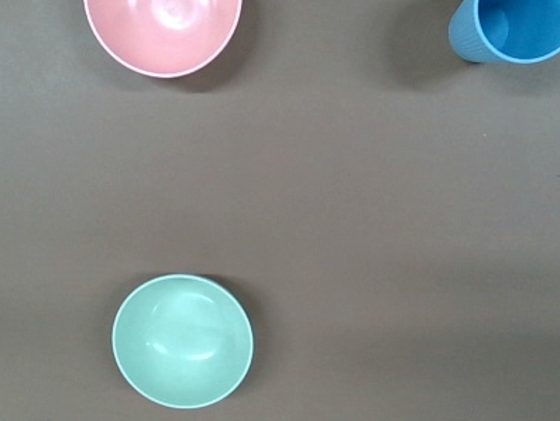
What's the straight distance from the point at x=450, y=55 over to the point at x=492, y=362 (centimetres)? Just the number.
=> 31.2
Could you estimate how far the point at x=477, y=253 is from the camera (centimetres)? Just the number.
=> 55.4
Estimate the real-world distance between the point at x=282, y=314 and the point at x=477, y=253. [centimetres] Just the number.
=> 20.5
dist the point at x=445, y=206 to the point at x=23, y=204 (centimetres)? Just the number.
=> 42.4
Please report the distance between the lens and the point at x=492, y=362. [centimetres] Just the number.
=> 56.9
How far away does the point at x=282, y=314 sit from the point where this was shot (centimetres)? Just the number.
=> 56.2
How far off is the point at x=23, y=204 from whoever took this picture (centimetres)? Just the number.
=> 54.4
